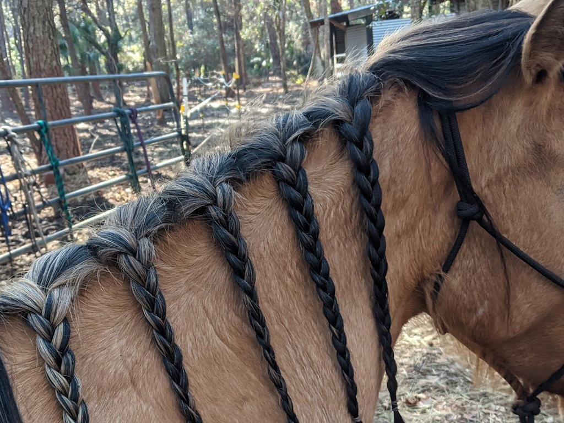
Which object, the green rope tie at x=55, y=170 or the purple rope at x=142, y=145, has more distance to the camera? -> The purple rope.
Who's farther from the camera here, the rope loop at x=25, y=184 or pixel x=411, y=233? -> The rope loop at x=25, y=184.
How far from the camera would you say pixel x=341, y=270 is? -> Approx. 1.51 meters.
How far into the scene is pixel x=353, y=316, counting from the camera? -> Approx. 1.51 meters.
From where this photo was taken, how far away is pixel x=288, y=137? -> Approx. 1.51 meters.
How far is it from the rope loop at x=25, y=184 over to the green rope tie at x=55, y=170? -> Approx. 0.40 meters.
